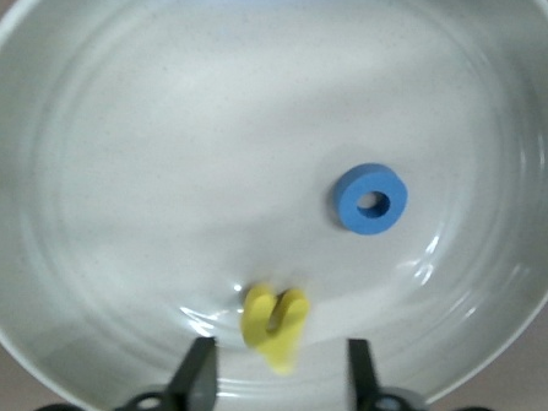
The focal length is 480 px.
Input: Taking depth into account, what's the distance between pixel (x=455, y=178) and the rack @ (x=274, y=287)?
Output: I don't see a rack.
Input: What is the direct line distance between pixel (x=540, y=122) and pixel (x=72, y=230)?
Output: About 15.9 cm, straight-line.
